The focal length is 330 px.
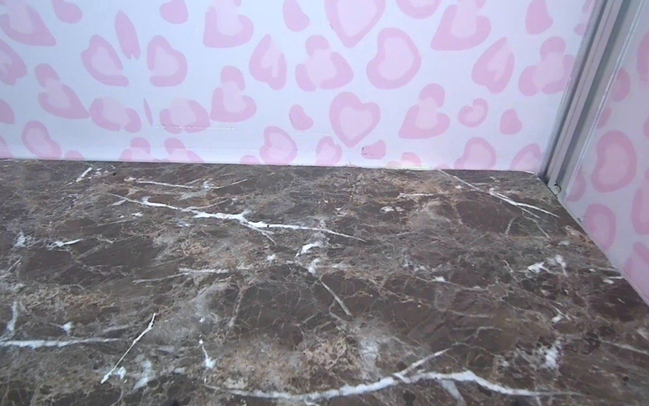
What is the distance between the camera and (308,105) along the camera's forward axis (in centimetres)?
47.6

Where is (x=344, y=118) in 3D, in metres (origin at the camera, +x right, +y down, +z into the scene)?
(0.030, -0.115, 0.479)

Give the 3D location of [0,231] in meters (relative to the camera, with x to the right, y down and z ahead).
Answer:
(-0.349, 0.029, 0.376)

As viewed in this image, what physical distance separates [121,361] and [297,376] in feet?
0.422

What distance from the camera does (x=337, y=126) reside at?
487 mm

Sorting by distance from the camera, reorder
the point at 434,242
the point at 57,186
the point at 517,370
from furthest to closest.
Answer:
1. the point at 57,186
2. the point at 434,242
3. the point at 517,370

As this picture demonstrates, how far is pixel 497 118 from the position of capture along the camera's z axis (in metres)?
0.455

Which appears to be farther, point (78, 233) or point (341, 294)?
point (78, 233)

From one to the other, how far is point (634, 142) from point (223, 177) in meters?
0.499

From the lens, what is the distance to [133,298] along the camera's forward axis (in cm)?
29.5

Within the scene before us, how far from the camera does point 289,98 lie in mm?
474

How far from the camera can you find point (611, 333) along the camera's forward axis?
248 mm

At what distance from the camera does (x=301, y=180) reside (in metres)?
0.447

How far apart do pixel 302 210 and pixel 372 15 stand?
24.6cm

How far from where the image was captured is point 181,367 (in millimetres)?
242

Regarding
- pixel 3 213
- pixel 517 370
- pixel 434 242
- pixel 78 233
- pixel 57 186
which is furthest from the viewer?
pixel 57 186

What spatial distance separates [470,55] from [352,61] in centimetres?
15.5

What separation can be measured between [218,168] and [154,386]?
0.299 metres

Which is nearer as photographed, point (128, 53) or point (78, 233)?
point (78, 233)

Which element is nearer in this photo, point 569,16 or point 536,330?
point 536,330

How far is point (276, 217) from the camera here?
0.381m

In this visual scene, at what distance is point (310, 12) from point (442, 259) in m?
0.323

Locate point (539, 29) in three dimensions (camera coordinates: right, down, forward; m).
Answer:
(0.270, -0.203, 0.397)
